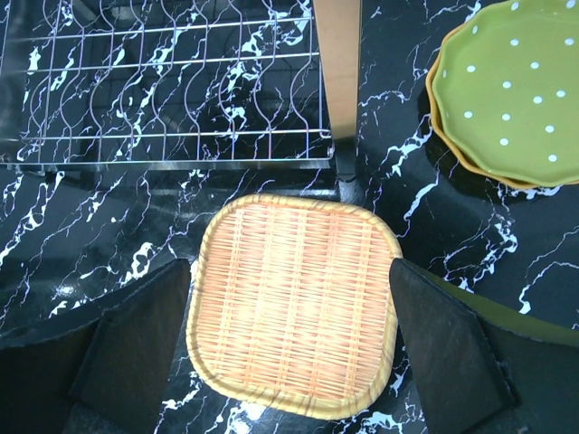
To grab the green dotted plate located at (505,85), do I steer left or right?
right
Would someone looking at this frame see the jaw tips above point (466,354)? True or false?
true
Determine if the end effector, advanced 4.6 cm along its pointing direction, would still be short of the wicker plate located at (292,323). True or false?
true
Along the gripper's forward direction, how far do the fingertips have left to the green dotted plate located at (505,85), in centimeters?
~24.1 cm
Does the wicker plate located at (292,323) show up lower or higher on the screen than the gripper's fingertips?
lower
